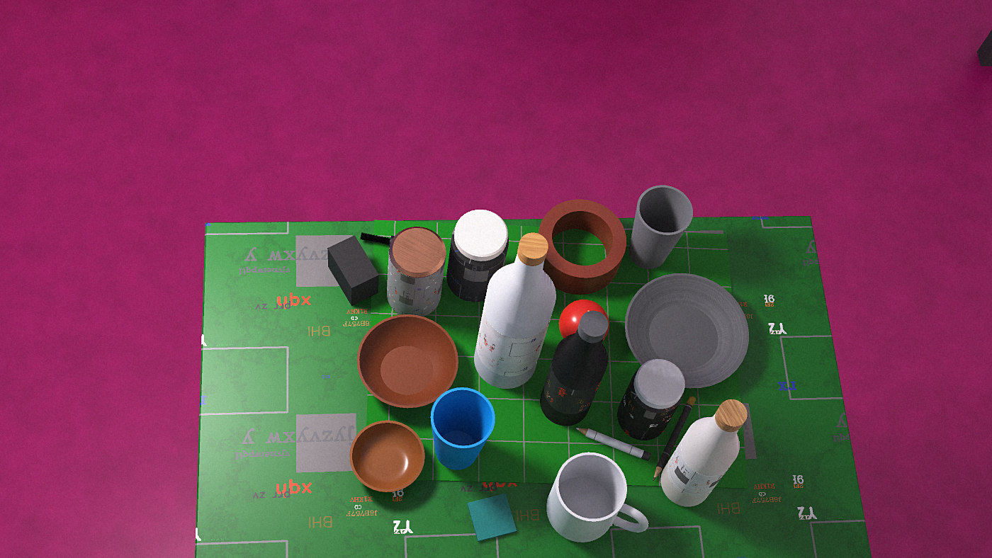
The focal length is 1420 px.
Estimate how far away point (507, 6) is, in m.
3.053
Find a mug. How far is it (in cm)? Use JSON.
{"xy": [590, 498], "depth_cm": 164.4}
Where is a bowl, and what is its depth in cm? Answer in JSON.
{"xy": [387, 456], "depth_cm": 164.4}
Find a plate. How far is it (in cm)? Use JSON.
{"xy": [688, 327], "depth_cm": 175.2}
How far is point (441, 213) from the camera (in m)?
2.816
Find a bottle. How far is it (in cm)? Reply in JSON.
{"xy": [703, 455], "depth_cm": 152.0}
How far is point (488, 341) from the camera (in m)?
1.606
